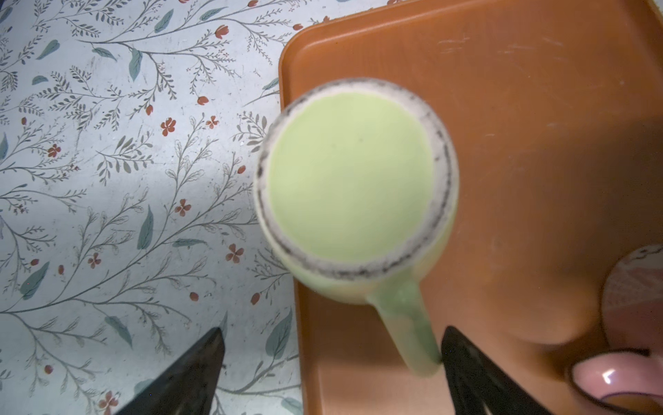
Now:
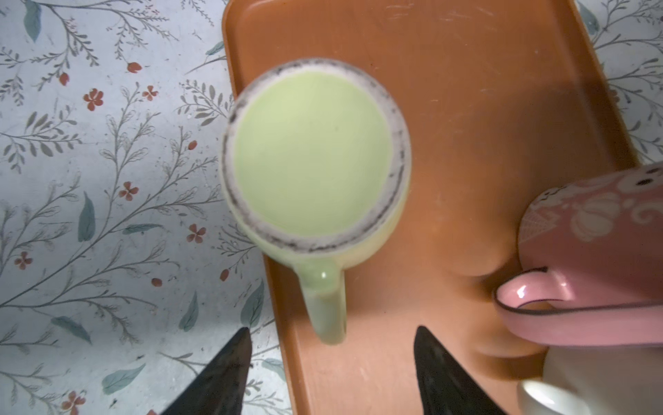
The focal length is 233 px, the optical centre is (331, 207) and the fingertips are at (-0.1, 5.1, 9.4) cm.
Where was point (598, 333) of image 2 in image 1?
out of view
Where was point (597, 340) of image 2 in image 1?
out of view
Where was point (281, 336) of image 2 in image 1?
[303, 375]
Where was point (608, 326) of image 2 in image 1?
out of view
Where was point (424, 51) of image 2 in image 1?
[479, 83]
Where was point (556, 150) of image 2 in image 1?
[655, 198]
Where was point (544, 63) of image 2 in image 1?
[632, 95]
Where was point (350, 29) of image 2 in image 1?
[399, 64]
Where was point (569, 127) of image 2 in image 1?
out of view
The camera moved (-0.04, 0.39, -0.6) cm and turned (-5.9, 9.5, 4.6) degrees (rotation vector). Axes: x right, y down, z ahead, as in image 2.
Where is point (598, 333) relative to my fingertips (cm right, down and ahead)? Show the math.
In image 1: out of view, so can't triangulate
Depth by eye ≈ 9.9 cm
Right of the camera ≈ 11.3 cm
Down from the camera ≈ 5.0 cm
Offset = (right, down, depth) - fingertips = (11.3, 5.0, 9.9) - (-0.1, 5.1, 9.4) = (11.4, -0.1, 0.5) cm
If I closed now, would that point be between the fingertips? no
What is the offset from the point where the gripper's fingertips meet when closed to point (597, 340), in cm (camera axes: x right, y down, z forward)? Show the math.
In image 1: out of view, so can't triangulate
Depth by eye ≈ 9.9 cm
Right of the camera ≈ 11.3 cm
Down from the camera ≈ 5.3 cm
Offset = (right, down, depth) - fingertips = (11.3, 5.3, 9.9) - (-0.1, 5.1, 9.4) = (11.4, 0.2, 0.5) cm
If I closed now, would that point be between the fingertips? no
